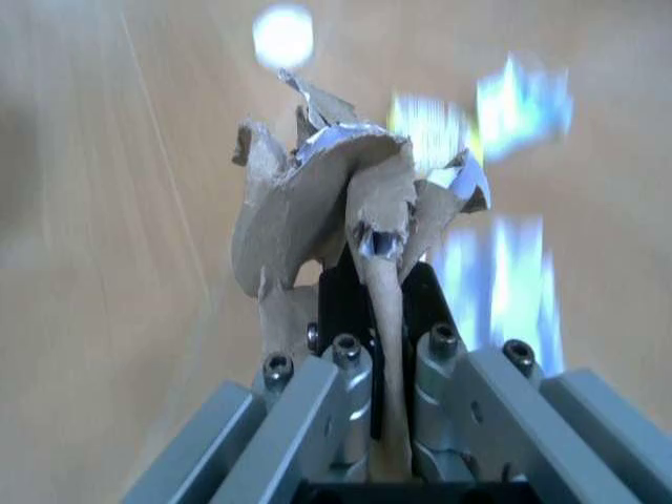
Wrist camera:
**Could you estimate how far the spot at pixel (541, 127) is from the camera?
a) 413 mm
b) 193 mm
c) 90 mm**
a

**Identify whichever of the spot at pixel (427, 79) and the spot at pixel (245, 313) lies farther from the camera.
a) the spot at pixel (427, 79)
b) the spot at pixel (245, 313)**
a

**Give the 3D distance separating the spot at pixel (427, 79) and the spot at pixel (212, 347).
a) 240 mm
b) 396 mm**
b

